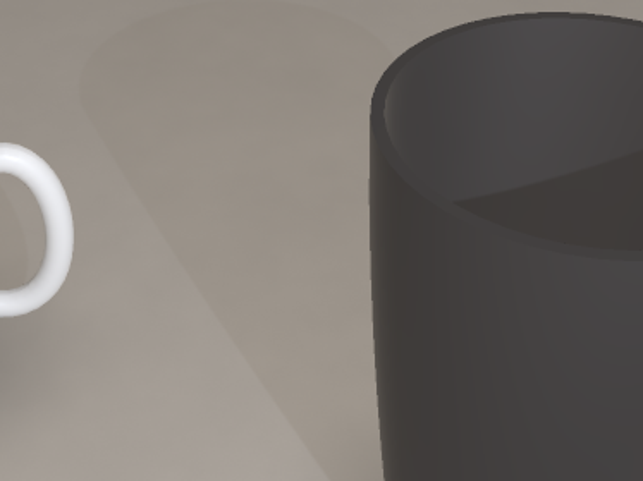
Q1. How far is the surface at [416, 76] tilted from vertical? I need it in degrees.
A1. 2°

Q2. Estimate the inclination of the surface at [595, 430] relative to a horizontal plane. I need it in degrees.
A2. 86°

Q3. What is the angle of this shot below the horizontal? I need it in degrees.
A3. 40°

